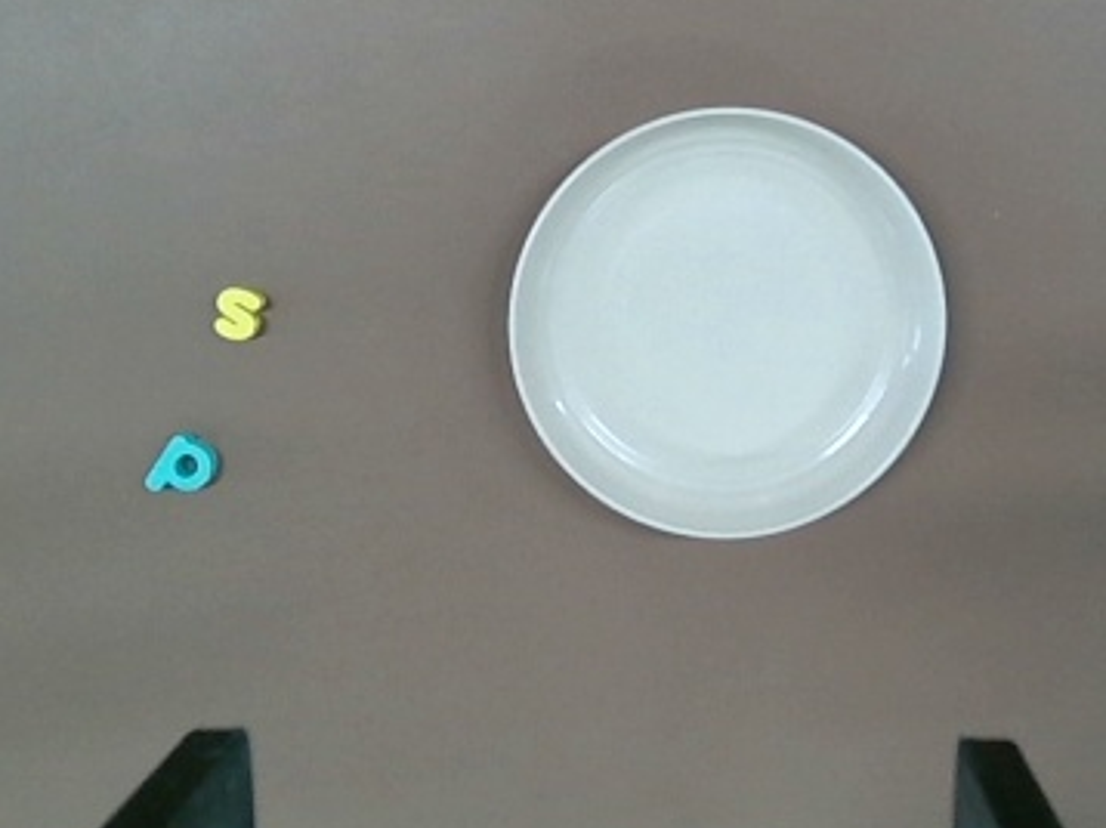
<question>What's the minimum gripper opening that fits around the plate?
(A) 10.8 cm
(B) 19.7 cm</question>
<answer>(B)</answer>
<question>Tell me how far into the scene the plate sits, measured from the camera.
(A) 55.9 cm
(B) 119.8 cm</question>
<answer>(A)</answer>
